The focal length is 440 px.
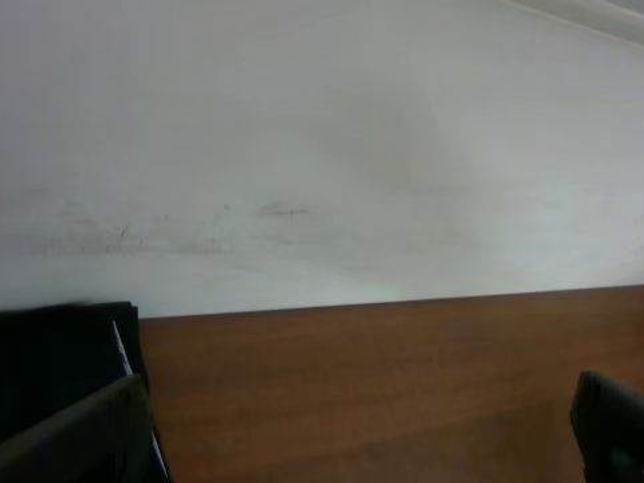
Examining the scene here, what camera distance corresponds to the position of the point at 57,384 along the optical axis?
35.6 cm

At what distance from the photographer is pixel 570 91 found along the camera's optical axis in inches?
11.43

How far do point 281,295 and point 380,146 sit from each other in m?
0.219

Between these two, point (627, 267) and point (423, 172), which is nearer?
point (423, 172)

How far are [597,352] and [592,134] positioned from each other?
0.402m

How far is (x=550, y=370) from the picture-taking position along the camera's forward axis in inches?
21.56

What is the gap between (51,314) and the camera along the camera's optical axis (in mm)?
388

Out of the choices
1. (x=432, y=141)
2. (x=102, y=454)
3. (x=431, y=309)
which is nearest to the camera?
(x=102, y=454)

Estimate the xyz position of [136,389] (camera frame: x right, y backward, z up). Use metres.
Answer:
(-0.038, -0.095, -0.031)

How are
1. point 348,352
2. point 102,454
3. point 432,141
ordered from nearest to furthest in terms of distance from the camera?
1. point 102,454
2. point 432,141
3. point 348,352

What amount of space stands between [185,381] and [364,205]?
235 mm

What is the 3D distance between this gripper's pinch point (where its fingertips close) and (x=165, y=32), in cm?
19.5

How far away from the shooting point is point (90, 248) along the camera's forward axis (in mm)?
339

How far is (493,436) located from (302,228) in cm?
32.7

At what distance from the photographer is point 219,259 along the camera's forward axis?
38.2 centimetres

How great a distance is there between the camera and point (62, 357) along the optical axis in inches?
14.53

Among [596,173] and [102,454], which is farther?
[596,173]

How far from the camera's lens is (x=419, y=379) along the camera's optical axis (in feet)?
1.603

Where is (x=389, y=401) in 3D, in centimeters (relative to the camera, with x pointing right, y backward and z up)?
(7.4, -46.3, -17.3)

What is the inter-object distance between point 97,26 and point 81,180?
106 millimetres

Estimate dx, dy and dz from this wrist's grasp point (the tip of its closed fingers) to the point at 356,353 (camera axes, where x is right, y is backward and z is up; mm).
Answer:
(30, -390, -91)

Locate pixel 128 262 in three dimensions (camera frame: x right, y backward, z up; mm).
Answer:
(-152, -361, -16)

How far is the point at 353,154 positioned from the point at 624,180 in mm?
297

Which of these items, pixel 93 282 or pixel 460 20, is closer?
pixel 460 20

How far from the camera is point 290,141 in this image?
0.285 meters

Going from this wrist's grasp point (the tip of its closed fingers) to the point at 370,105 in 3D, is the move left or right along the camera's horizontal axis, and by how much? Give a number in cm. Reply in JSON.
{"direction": "right", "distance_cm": 2.2}

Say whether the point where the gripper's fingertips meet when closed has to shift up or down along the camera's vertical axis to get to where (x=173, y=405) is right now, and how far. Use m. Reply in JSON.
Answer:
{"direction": "down", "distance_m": 0.114}
